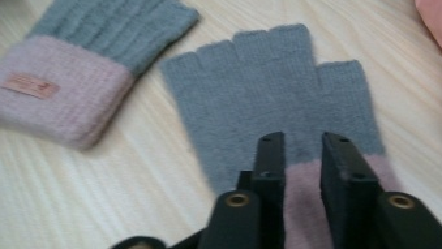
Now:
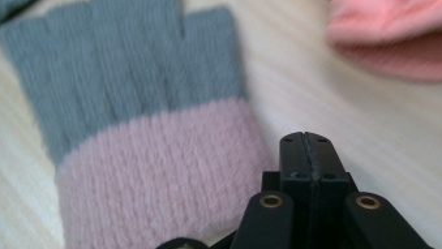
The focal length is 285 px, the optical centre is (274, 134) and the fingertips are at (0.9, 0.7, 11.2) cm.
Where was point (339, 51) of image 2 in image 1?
out of view
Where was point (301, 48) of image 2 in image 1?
[424, 108]
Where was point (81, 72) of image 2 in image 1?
[238, 112]
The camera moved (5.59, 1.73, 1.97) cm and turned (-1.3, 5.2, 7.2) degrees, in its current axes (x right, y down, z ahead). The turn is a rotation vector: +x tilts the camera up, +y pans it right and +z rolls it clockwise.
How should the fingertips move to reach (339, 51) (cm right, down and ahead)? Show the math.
Match in image 1: out of view, so can't triangulate
Estimated depth ≈ 15.2 cm
Right of the camera = (x - centre x) · depth / focal length = (339 - 274) · 15.2 / 285 = 3.5 cm
Down from the camera = (y - centre y) · depth / focal length = (51 - 134) · 15.2 / 285 = -4.4 cm
Offset = (right, down, depth) - fingertips = (3.5, -4.4, 15.2) - (0.9, 0.7, 11.2) = (2.6, -5.1, 4.0) cm
Is that point where the fingertips would close? no
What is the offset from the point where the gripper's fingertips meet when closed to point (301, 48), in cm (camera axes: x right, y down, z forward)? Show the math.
Match in image 1: (424, 108)
Lens distortion: small
With the camera's turn undone = (424, 108) rotated by (1.3, -5.2, -7.2) degrees = (388, 86)
Shift in x = 388 - 301 = 87 px
Pixels from centre = 388 - 274 = 114 px
Depth = (focal length · move right - pixels from centre · move ahead) / shift = (285 · 5.59 - 114 · 1.97) / 87 = (1593.15 - 224.58) / 87 = 1368.57 / 87 = 15.7 cm
Right of the camera = (x - centre x) · depth / focal length = (301 - 274) · 15.7 / 285 = 1.5 cm
Down from the camera = (y - centre y) · depth / focal length = (48 - 134) · 15.7 / 285 = -4.7 cm
Offset = (right, down, depth) - fingertips = (1.5, -4.7, 15.7) - (0.9, 0.7, 11.2) = (0.6, -5.4, 4.5) cm
Is that point where the fingertips would close? no
